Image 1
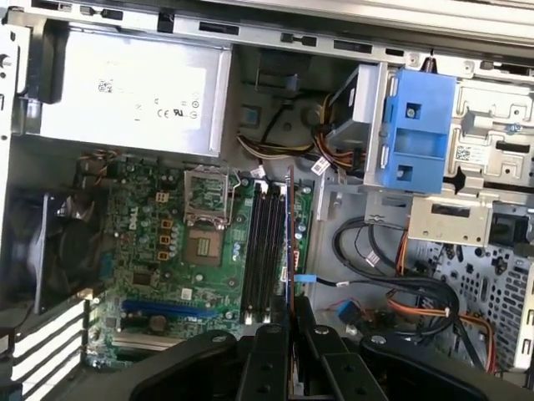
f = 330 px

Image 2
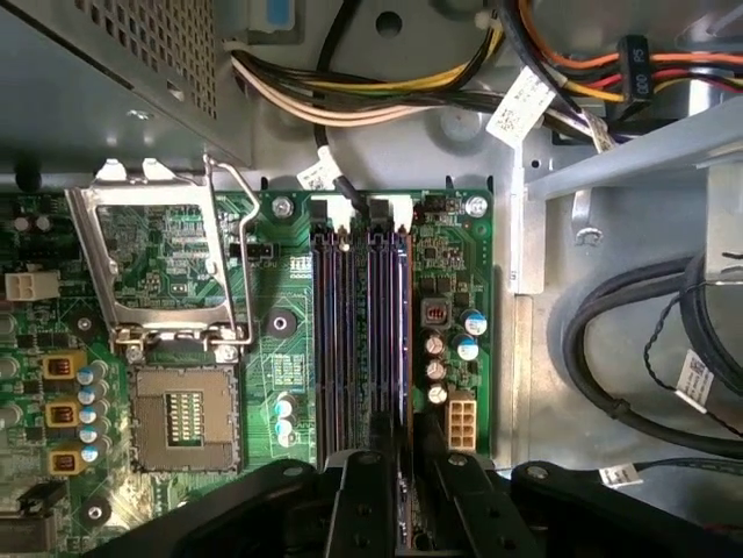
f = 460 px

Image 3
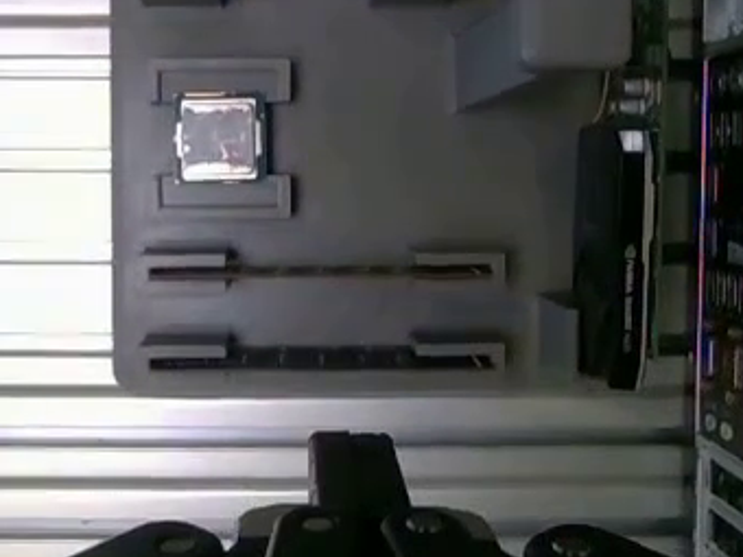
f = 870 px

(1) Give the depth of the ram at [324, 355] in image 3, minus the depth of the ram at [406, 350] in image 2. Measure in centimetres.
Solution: 19.9 centimetres
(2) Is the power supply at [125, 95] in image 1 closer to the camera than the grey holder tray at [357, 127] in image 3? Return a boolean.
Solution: True
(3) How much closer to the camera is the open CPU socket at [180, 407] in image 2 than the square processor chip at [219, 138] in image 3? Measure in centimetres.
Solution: 16.9 centimetres
